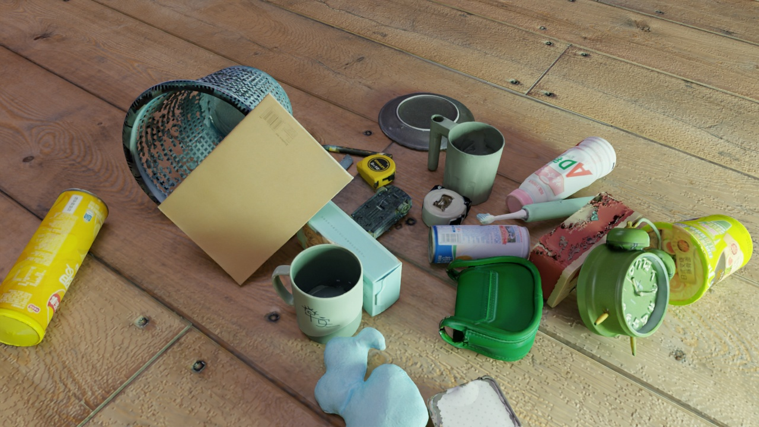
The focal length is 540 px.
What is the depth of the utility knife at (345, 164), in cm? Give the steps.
Edges: (353, 158), (302, 245)
True size across the view ≈ 15.8 cm
Size in the image = √((353 − 302)² + (245 − 158)²) = 101 px
Depth = focal length × true size ÷ size in the image = 540 × 15.8 ÷ 101 = 84.5 cm
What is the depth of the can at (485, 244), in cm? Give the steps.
Edges: (428, 244), (529, 242)
True size across the view ≈ 14.1 cm
Size in the image = √((529 − 428)² + (244 − 242)²) = 101 px
Depth = focal length × true size ÷ size in the image = 540 × 14.1 ÷ 101 = 75.4 cm
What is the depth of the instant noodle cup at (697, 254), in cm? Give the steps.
Edges: (661, 244), (753, 244)
True size across the view ≈ 12.2 cm
Size in the image = 753 − 661 = 92 px
Depth = focal length × true size ÷ size in the image = 540 × 12.2 ÷ 92 = 71.6 cm
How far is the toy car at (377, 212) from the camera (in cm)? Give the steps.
Edges: (363, 229), (403, 191)
True size across the view ≈ 8.2 cm
Size in the image = √((403 − 363)² + (229 − 191)²) = 55 px
Depth = focal length × true size ÷ size in the image = 540 × 8.2 ÷ 55 = 80.5 cm
